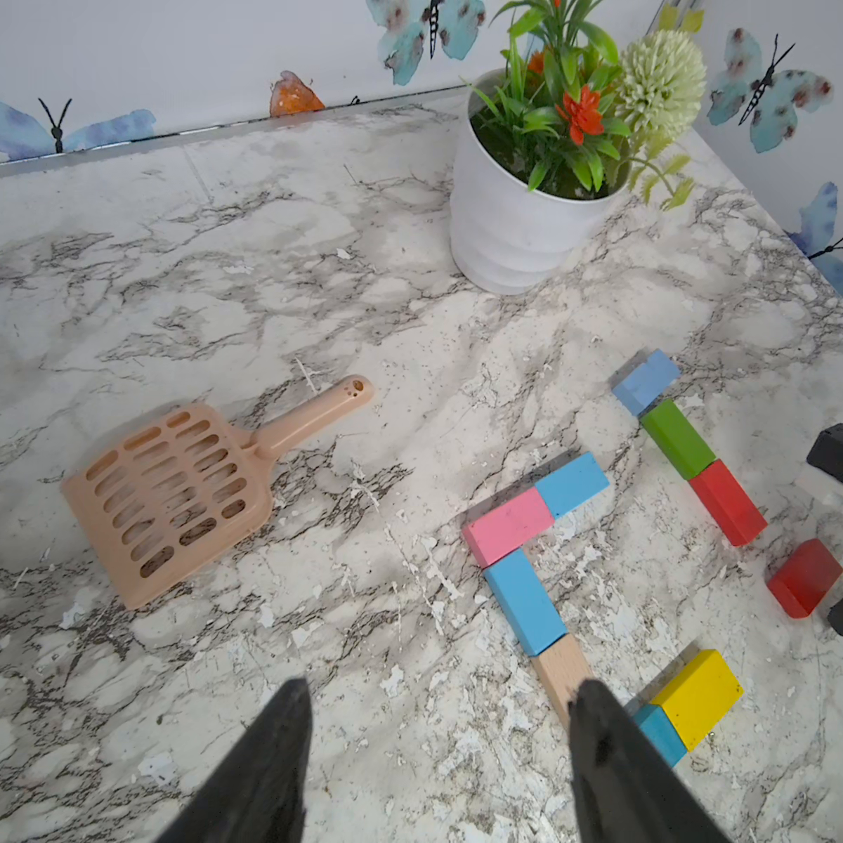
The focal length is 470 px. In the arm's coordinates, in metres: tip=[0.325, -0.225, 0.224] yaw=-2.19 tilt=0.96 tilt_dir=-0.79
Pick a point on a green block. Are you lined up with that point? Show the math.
Green block: at (664, 423)
Where the gripper would land if lowered vertically: (353, 691)
Error right in the image: about 0.240 m
Error up in the image: about 0.185 m
Image right, in the arm's axes = (cos(yaw), sin(yaw)) = (cos(-2.19), sin(-2.19)) = (-0.580, -0.814)
Image up, in the arm's axes = (-sin(yaw), cos(yaw)) = (0.814, -0.580)
Move = error right * image right + error up * image up = 0.240 * (-0.580, -0.814) + 0.185 * (0.814, -0.580) = (0.011, -0.303) m
Target = tip + move = (0.325, -0.225) + (0.011, -0.303) = (0.336, -0.528) m
Length of the move = sqrt(0.011^2 + (-0.303)^2) = 0.303 m
Lined up (within 0.02 m)? 0.303 >= 0.02, so no
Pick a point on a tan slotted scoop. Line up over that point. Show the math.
Tan slotted scoop: at (173, 496)
Where the gripper would land if lowered vertically: (353, 691)
Error right in the image: about -0.114 m
Error up in the image: about 0.094 m
Image right, in the arm's axes = (cos(yaw), sin(yaw)) = (cos(-2.19), sin(-2.19)) = (-0.580, -0.814)
Image up, in the arm's axes = (-sin(yaw), cos(yaw)) = (0.814, -0.580)
Move = error right * image right + error up * image up = -0.114 * (-0.580, -0.814) + 0.094 * (0.814, -0.580) = (0.143, 0.038) m
Target = tip + move = (0.325, -0.225) + (0.143, 0.038) = (0.468, -0.187) m
Length of the move = sqrt(0.143^2 + 0.038^2) = 0.148 m
Lined up before moving (within 0.02 m)? 0.148 >= 0.02, so no
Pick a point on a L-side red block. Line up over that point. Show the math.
L-side red block: at (809, 572)
Where the gripper would land if lowered vertically: (353, 691)
Error right in the image: about 0.349 m
Error up in the image: about 0.078 m
Image right, in the arm's axes = (cos(yaw), sin(yaw)) = (cos(-2.19), sin(-2.19)) = (-0.580, -0.814)
Image up, in the arm's axes = (-sin(yaw), cos(yaw)) = (0.814, -0.580)
Move = error right * image right + error up * image up = 0.349 * (-0.580, -0.814) + 0.078 * (0.814, -0.580) = (-0.139, -0.329) m
Target = tip + move = (0.325, -0.225) + (-0.139, -0.329) = (0.186, -0.554) m
Length of the move = sqrt((-0.139)^2 + (-0.329)^2) = 0.357 m
Lined up before moving (within 0.02 m)? 0.357 >= 0.02, so no
